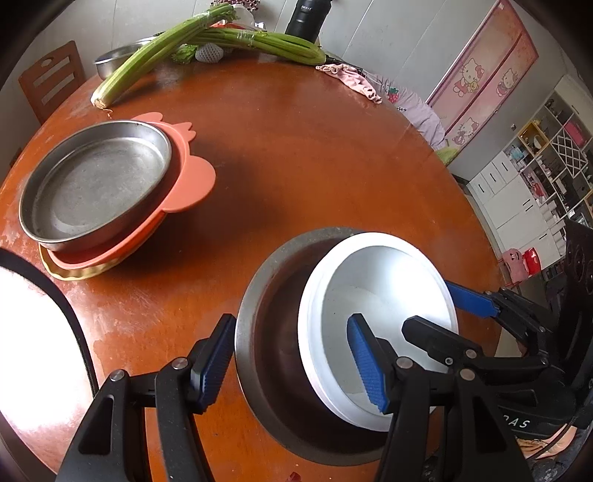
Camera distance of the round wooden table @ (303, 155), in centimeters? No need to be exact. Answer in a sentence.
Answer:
From the lens, the round wooden table @ (303, 155) is about 24 cm away.
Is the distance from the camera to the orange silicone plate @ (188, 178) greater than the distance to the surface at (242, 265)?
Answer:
No
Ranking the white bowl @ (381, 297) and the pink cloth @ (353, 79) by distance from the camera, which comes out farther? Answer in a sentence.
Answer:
Out of the white bowl @ (381, 297) and the pink cloth @ (353, 79), the one further from the camera is the pink cloth.
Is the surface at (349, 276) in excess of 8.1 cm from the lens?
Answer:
Yes
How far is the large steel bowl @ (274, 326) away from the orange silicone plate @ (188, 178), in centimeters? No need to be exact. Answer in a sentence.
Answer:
The 3D distance between the large steel bowl @ (274, 326) and the orange silicone plate @ (188, 178) comes to 10 cm.
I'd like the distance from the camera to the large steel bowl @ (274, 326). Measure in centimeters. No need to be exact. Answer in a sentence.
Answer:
The large steel bowl @ (274, 326) appears at a camera distance of 12 cm.
